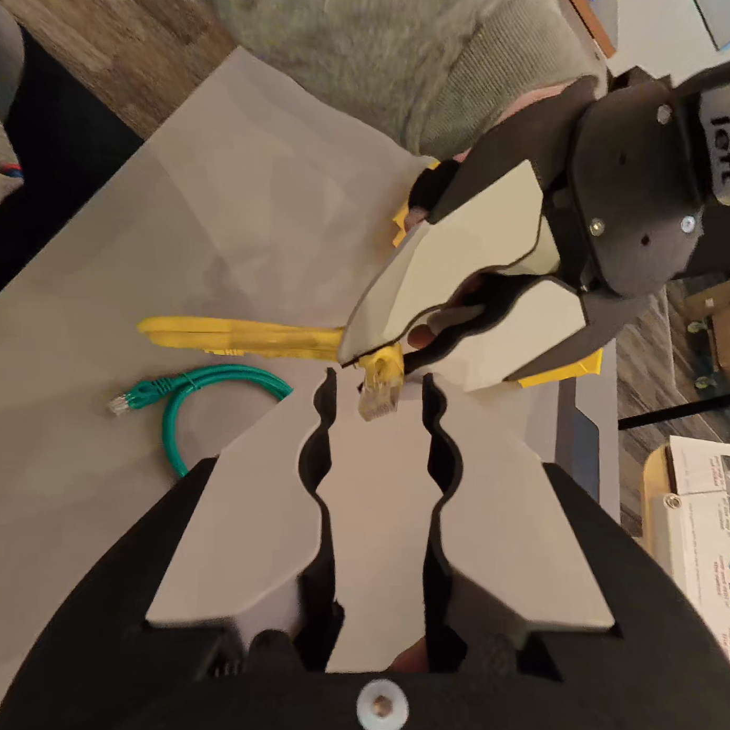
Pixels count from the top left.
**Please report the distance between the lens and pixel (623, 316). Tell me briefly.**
173 mm, roughly.

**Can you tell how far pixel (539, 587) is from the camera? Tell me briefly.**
I'd estimate 62 mm.

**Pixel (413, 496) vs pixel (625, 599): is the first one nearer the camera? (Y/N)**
N.

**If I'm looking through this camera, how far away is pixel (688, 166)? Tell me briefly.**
About 164 mm.

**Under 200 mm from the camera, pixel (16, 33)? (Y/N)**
N.

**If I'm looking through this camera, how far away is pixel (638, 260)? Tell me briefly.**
It's roughly 165 mm from the lens.

